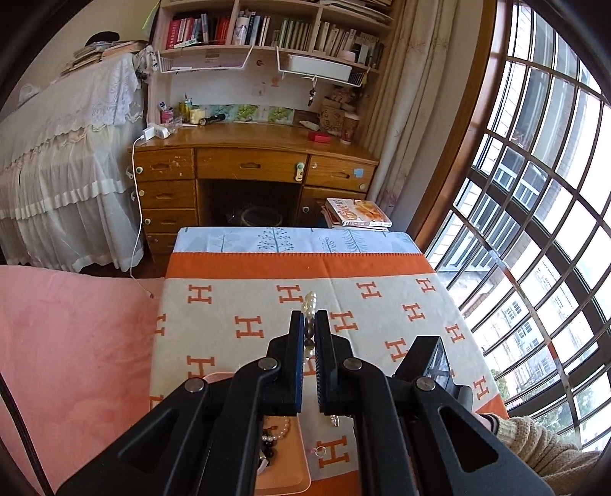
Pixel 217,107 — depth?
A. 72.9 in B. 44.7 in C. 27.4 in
B
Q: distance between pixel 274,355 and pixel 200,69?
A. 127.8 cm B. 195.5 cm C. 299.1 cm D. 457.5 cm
A
